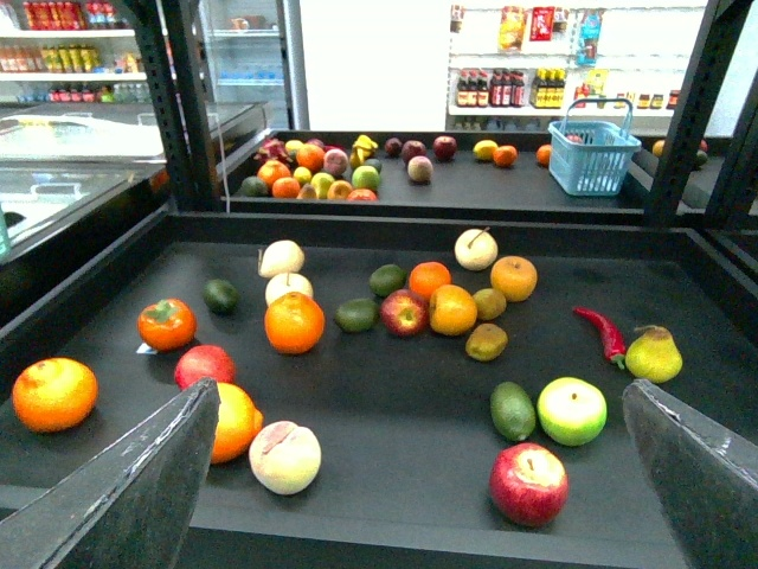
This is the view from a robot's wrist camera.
The distance from the fingertips to the red apple is 43.4 cm.
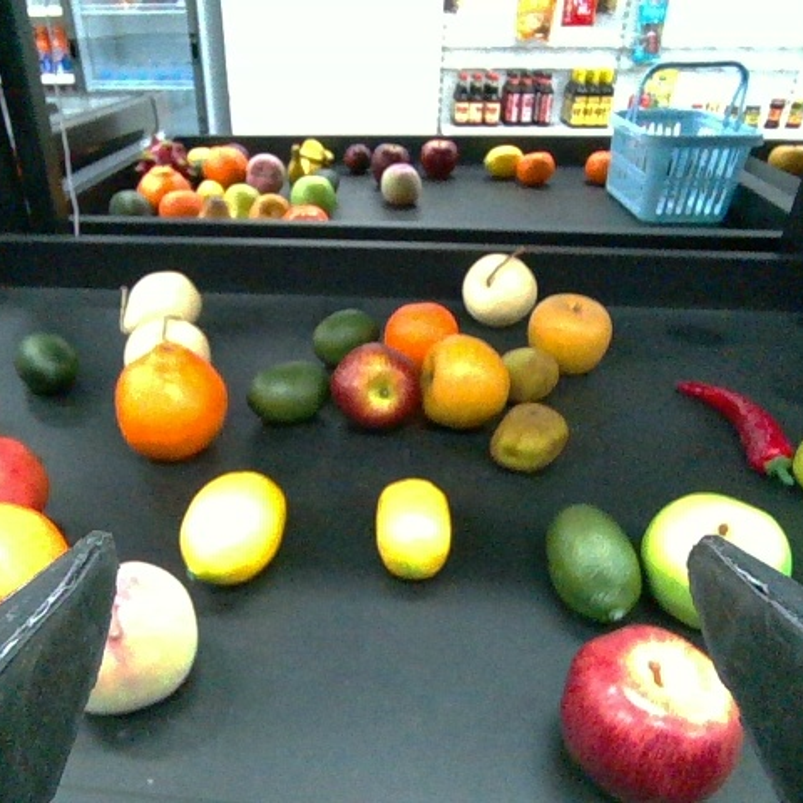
The distance from the fingertips to the lemon is 38.4 cm.
